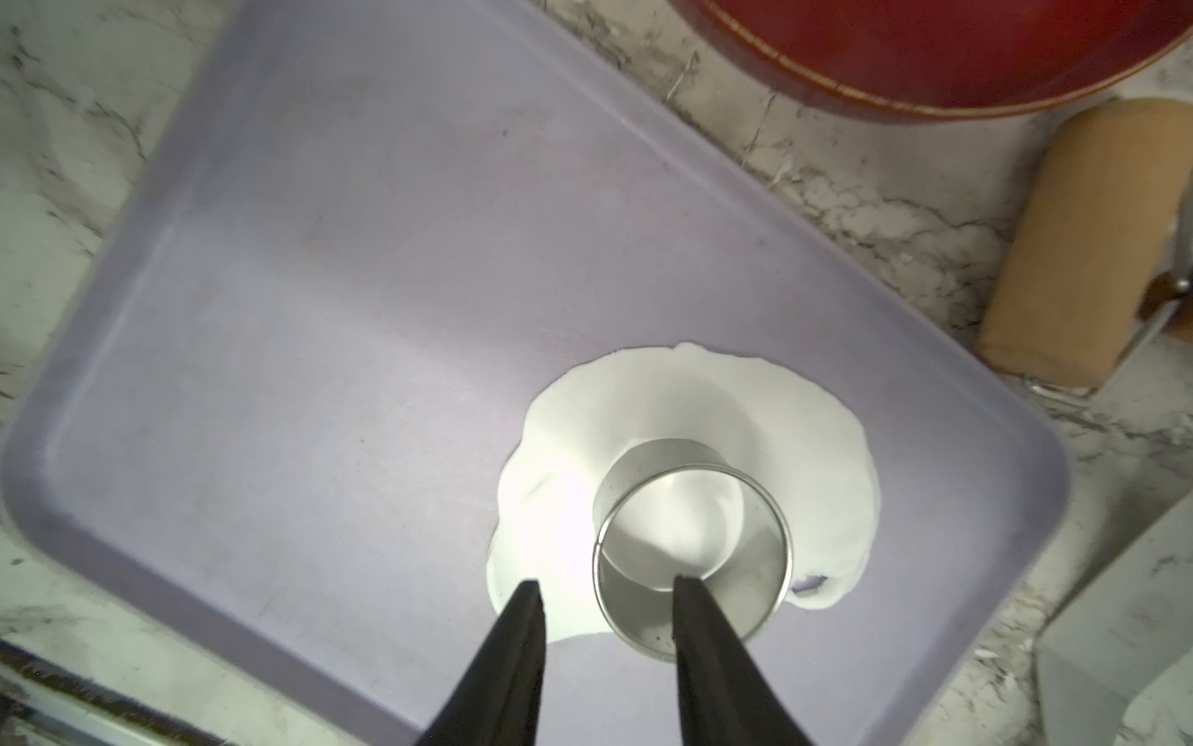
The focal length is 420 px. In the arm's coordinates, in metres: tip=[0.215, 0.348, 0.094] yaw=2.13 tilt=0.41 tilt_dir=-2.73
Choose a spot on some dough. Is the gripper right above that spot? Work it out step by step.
Dough: pixel (562, 452)
Spot straight below the gripper: (589, 483)
Error right in the picture: about -0.011 m
Error up in the picture: about 0.013 m
Picture right, in the arm's axes = (cos(yaw), sin(yaw)) = (cos(2.13), sin(2.13)) = (-0.531, 0.848)
Picture up, in the arm's axes = (-sin(yaw), cos(yaw)) = (-0.848, -0.531)
Move = error right * picture right + error up * picture up = -0.011 * (-0.531, 0.848) + 0.013 * (-0.848, -0.531) = (-0.005, -0.016) m
New position = tip + move = (0.215, 0.348) + (-0.005, -0.016) = (0.210, 0.332) m
Distance to move = sqrt((-0.005)^2 + (-0.016)^2) = 0.017 m
Lined up (within 0.02 m)? 0.017 < 0.02, so yes
